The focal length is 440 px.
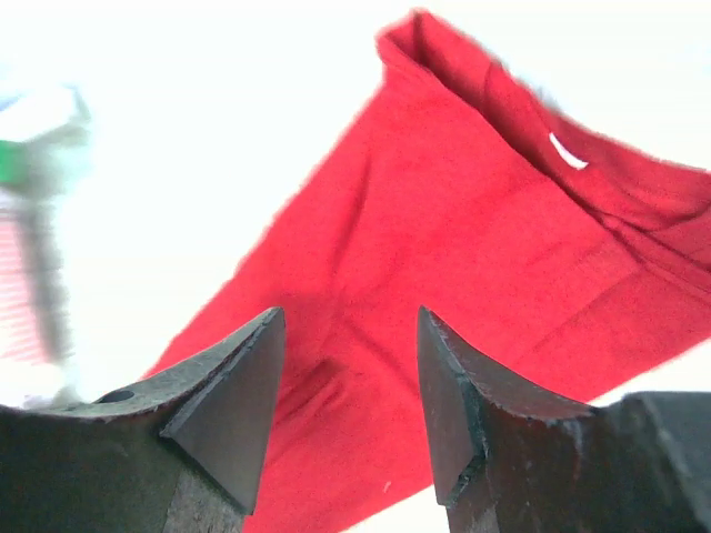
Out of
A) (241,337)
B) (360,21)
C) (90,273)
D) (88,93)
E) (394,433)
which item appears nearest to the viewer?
(241,337)

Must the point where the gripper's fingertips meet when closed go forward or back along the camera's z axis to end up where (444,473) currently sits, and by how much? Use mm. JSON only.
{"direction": "back", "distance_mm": 54}

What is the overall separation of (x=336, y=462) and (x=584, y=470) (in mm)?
379

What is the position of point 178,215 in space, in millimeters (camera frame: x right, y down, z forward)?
(-185, -48, 431)

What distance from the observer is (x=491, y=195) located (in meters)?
0.294

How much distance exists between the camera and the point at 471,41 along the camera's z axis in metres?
0.289

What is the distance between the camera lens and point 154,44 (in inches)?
16.11

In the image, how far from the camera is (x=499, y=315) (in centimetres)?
30.8

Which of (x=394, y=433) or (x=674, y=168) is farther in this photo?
(x=394, y=433)

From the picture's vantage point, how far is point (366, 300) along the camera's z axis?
1.140 ft

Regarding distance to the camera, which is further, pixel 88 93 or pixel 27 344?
pixel 27 344

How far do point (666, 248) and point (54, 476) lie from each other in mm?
299

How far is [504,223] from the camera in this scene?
0.965ft

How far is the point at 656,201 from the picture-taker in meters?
0.256

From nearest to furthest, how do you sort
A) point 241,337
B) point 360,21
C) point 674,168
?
point 241,337 → point 674,168 → point 360,21

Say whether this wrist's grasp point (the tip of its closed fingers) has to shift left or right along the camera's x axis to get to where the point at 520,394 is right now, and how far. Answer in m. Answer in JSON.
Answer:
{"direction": "right", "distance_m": 0.033}

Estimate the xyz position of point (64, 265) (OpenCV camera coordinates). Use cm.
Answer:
(-36.1, 0.2, 52.1)

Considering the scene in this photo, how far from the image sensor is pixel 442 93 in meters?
0.292

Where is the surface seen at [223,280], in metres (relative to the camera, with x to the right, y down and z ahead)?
(-0.134, 0.015, 0.417)

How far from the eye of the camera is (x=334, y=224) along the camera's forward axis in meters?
0.352

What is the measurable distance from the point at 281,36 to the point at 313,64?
4.1 cm

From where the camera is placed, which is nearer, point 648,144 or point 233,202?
point 648,144

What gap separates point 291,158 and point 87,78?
0.269 metres

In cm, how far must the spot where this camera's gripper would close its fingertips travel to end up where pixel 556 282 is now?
19.0

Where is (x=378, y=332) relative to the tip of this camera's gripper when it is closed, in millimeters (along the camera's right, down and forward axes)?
(16, 36, 200)

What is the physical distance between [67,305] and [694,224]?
62.5 centimetres

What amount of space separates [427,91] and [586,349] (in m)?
0.204
